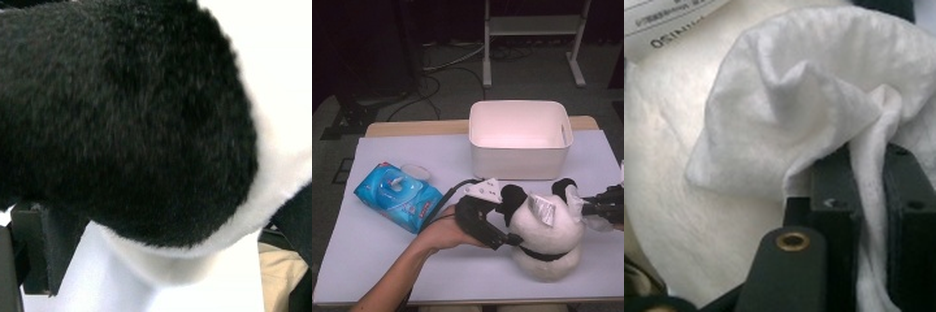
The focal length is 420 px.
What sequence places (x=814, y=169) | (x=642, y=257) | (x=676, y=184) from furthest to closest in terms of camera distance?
1. (x=642, y=257)
2. (x=676, y=184)
3. (x=814, y=169)

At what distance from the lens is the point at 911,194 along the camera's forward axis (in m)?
0.079

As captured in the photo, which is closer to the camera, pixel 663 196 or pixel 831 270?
pixel 831 270

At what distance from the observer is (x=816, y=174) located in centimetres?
8.9

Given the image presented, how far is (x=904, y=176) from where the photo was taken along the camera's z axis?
0.086 metres

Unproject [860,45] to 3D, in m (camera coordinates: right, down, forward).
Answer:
(0.020, -0.027, 0.100)

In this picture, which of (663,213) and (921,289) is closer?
(921,289)

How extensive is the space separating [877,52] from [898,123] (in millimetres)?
19

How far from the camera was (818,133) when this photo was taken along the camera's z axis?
0.096 metres

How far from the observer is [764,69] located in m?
0.093

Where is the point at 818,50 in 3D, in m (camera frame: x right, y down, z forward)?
(0.009, -0.025, 0.098)

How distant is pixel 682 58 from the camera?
14.6cm

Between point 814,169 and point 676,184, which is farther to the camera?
point 676,184

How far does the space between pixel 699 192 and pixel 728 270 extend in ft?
0.082

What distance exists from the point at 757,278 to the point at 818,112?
0.145 feet

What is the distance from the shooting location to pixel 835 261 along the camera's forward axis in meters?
0.076

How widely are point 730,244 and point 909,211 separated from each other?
65mm

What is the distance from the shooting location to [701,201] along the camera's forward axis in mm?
125

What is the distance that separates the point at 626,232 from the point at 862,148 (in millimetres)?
403

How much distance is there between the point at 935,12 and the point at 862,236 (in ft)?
1.449

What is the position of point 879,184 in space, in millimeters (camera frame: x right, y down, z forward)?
(22, 6, 90)

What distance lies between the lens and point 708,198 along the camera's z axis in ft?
0.403

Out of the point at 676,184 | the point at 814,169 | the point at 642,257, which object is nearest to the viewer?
the point at 814,169
